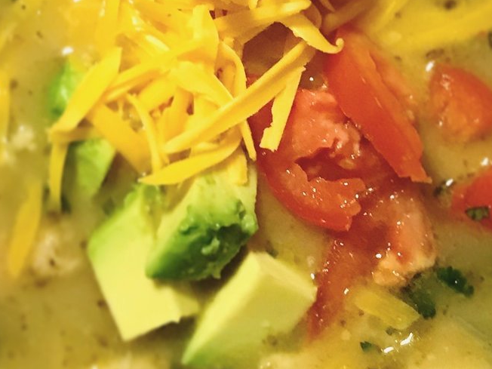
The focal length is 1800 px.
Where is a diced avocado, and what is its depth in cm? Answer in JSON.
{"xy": [131, 267], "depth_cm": 34.5}
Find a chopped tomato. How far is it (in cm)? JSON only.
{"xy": [378, 104], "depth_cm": 34.3}
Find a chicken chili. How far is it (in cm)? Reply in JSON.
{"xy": [244, 70], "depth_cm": 34.2}
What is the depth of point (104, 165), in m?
0.348
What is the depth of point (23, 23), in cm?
35.5
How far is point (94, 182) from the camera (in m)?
0.349
